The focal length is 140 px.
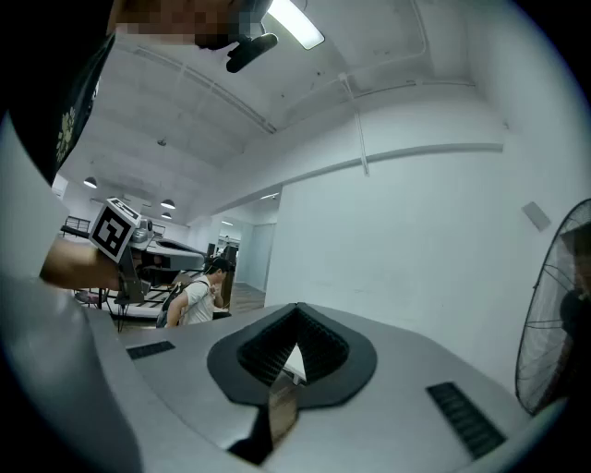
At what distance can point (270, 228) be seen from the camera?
474.4cm

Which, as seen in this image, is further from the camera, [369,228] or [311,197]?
[311,197]

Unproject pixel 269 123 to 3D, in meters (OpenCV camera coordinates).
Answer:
(-0.493, -1.921, 2.004)

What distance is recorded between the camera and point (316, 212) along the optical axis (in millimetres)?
1313

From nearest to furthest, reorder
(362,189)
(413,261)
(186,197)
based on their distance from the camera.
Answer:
1. (413,261)
2. (362,189)
3. (186,197)

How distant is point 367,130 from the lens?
1084 mm

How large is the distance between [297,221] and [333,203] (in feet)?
1.37

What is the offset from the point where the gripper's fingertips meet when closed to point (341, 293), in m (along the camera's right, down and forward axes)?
(0.337, 0.393, 0.887)

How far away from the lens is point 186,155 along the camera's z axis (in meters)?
2.98

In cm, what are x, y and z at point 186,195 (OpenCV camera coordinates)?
(-475.6, -169.4, 495.2)

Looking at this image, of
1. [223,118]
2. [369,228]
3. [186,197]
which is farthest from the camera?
[186,197]

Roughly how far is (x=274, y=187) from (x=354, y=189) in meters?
1.12

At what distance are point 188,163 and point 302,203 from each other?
4.24 m

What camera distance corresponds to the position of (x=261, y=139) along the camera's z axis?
2.47 metres

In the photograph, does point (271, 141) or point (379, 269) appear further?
point (271, 141)

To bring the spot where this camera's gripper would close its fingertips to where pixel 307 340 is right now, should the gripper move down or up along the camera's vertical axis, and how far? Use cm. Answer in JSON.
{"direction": "down", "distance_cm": 2.6}

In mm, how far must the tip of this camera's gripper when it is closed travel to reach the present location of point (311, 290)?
1140

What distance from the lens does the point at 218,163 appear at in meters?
3.49

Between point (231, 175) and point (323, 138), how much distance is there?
8.196 feet

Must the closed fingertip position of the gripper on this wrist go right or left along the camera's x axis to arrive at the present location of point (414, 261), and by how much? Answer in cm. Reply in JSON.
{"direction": "right", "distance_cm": 75.2}

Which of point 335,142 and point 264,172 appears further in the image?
point 264,172

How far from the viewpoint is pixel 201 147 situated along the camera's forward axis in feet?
9.04

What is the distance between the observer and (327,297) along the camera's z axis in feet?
3.46

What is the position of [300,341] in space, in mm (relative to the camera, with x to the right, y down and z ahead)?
(2, 86, 97)

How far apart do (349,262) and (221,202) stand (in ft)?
10.33

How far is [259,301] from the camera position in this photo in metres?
3.45

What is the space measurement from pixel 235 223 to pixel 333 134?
4.57 metres
